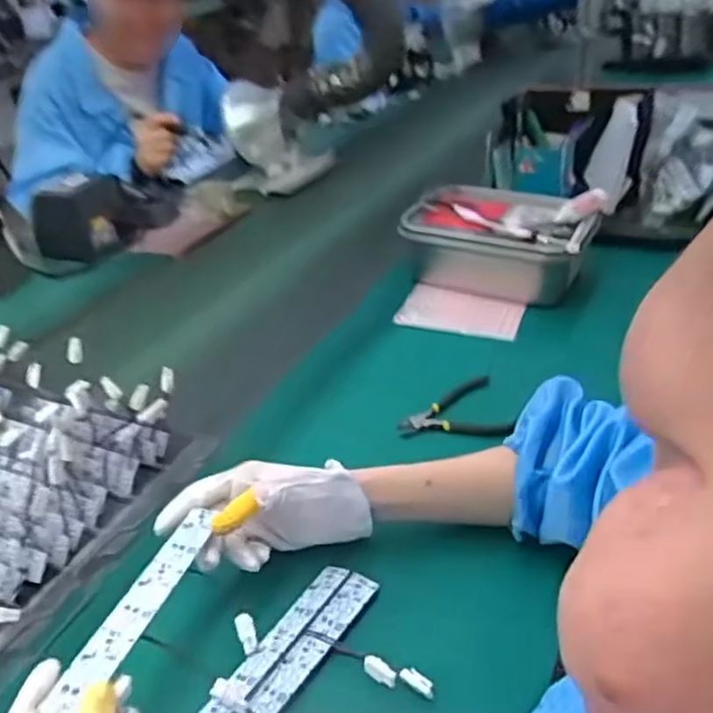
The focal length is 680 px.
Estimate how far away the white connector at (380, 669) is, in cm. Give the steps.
Opposite edges: (363, 658), (395, 684)
Real span ≈ 2.8 cm
Span in the image = √((395 − 363)² + (684 − 658)²) = 41 px
Depth = focal length × real span / span in the image = 680 × 2.8 / 41 = 46.4 cm
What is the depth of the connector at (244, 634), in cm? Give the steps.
Opposite edges: (241, 612), (252, 653)
Real span ≈ 3.0 cm
Span in the image = √((252 − 241)² + (653 − 612)²) = 42 px
Depth = focal length × real span / span in the image = 680 × 3.0 / 42 = 48.6 cm
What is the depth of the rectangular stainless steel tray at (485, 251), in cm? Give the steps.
Opposite edges: (398, 223), (583, 259)
Real span ≈ 24.9 cm
Span in the image = √((583 − 398)² + (259 − 223)²) = 188 px
Depth = focal length × real span / span in the image = 680 × 24.9 / 188 = 90.1 cm
